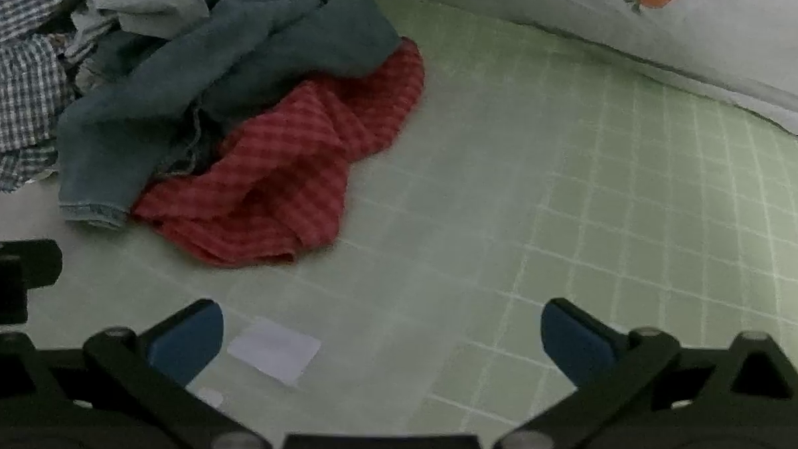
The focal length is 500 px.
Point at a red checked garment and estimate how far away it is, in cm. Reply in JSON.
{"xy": [274, 194], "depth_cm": 40.8}
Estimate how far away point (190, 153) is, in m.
0.435
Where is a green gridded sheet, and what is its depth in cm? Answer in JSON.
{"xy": [525, 185], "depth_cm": 41.5}
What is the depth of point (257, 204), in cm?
40.8
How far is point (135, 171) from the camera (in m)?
0.406
